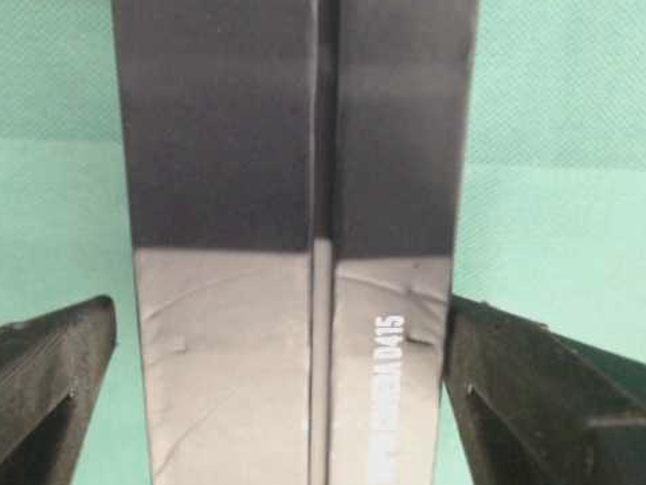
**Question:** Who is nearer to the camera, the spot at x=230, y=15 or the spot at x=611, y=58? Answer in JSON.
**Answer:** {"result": "spot at x=230, y=15"}

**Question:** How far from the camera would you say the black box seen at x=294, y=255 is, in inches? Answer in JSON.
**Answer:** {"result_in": 5.4}

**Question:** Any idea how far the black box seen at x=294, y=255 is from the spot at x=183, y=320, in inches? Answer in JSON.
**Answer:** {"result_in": 0.8}

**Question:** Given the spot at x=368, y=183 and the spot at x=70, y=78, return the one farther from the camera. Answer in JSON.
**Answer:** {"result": "spot at x=70, y=78"}

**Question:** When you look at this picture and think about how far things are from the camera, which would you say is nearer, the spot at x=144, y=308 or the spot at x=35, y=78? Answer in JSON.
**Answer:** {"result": "spot at x=144, y=308"}

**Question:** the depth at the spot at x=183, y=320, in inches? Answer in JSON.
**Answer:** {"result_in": 5.6}

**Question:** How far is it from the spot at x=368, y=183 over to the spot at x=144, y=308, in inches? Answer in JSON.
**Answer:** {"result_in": 1.6}

